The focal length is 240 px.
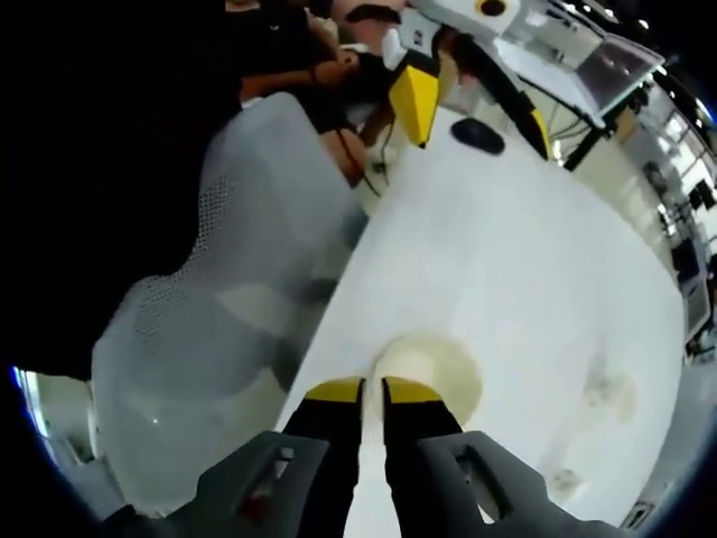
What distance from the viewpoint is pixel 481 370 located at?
8.97 inches

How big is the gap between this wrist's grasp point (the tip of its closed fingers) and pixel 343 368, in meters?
0.115

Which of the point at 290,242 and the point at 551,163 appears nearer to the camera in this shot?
the point at 290,242

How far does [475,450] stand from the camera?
0.048 metres

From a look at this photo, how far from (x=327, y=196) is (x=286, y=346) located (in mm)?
187

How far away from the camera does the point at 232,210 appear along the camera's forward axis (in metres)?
0.163

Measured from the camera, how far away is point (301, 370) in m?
0.225

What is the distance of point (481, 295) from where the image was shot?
0.256 meters

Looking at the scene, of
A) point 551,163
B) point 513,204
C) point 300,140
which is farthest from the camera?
point 551,163

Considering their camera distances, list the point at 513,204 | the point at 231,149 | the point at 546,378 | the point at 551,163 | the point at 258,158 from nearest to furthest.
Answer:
the point at 231,149 → the point at 258,158 → the point at 546,378 → the point at 513,204 → the point at 551,163

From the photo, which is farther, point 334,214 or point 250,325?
point 334,214

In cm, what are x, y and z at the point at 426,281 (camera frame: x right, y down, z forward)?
(6.2, 1.0, 26.0)

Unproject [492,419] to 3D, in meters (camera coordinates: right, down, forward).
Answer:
(0.139, 0.168, 0.208)

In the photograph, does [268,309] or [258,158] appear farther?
[268,309]

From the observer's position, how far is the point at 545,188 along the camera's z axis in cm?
32.1

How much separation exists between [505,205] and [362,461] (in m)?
0.379

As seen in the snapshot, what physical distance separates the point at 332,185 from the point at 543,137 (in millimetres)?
223

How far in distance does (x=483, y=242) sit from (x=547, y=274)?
0.368 ft

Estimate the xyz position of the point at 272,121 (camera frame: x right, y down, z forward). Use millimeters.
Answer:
(-80, -124, 154)

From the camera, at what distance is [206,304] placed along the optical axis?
17.2 centimetres

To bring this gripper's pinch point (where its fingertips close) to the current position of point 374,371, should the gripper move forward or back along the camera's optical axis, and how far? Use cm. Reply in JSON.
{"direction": "forward", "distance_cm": 9.9}

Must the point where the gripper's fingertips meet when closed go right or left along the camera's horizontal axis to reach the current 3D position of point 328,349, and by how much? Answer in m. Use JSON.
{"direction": "left", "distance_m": 0.054}

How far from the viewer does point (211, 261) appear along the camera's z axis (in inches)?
6.44

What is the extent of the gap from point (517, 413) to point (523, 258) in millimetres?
201

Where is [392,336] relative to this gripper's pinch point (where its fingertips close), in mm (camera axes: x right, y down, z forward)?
(12, 11, 112)

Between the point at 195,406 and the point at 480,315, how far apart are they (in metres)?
0.346

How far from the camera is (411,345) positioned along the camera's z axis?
237mm
